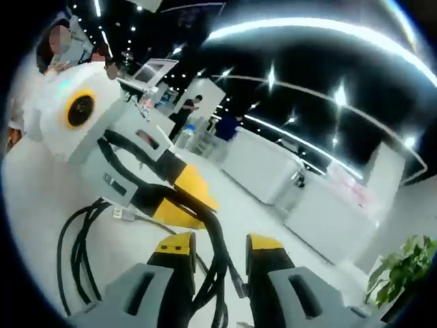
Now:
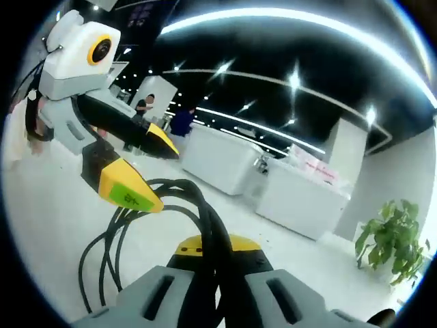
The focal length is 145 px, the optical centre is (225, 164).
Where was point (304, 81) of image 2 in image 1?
[349, 99]
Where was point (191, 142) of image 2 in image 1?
[234, 146]
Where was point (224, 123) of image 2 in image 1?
[269, 134]
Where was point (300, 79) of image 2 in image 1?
[346, 96]
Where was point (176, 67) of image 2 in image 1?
[225, 73]
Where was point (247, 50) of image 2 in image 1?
[295, 61]
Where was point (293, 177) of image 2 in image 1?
[327, 194]
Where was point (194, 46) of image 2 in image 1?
[243, 53]
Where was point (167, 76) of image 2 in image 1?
[215, 80]
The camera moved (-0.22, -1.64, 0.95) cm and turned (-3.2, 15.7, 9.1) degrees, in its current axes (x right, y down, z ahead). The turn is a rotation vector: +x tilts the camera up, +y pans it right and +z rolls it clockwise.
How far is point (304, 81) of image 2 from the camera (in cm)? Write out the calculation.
Match in image 1: (349, 99)
Lens distortion: too large to triangulate
Depth by eye ~ 222.3 cm
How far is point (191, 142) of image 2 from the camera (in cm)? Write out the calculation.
Match in image 1: (234, 146)
Lens distortion: small
Without the rotation = (234, 146) rotated by (3.2, -15.7, -9.1) degrees = (190, 139)
Parallax in y = 139 - 142 = -3 px, too small to triangulate
Depth by eye ~ 79.5 cm
